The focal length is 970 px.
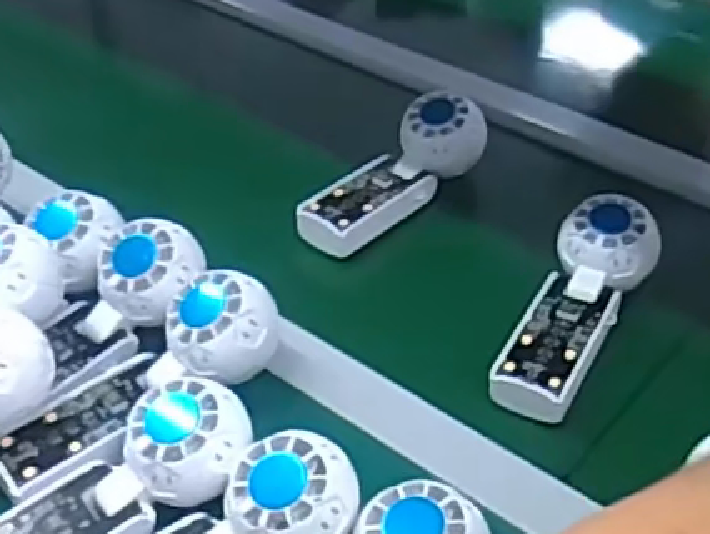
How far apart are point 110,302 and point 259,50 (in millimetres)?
1175

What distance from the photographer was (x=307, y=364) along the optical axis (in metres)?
0.573

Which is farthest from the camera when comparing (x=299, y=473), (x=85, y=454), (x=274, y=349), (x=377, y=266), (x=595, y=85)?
(x=595, y=85)

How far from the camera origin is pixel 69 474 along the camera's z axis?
492 millimetres

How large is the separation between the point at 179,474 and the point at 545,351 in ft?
0.740

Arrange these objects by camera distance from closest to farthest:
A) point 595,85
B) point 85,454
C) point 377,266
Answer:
point 85,454, point 377,266, point 595,85

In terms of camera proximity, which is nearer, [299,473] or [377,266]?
[299,473]

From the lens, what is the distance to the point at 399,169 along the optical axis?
72.5cm

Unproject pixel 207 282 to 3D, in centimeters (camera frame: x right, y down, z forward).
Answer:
(-8.3, 0.9, 54.6)

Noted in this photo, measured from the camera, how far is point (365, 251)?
684 millimetres

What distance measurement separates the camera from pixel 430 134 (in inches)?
28.14

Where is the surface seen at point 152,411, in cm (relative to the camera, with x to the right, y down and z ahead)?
(-10.1, 7.2, 48.5)

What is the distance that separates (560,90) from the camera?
1.485m

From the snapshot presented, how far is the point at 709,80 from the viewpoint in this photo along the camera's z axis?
4.013 feet

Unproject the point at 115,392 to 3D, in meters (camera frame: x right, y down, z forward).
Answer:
(-0.132, 0.069, 0.538)

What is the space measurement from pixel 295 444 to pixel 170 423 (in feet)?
0.211

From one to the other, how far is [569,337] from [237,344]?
19.6 centimetres

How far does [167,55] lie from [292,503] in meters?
1.382

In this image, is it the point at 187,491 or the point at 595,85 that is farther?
the point at 595,85

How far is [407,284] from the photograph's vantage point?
2.230 feet

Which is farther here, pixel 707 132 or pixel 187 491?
pixel 707 132

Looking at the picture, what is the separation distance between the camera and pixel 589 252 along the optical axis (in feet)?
2.022

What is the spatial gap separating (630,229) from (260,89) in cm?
116.2
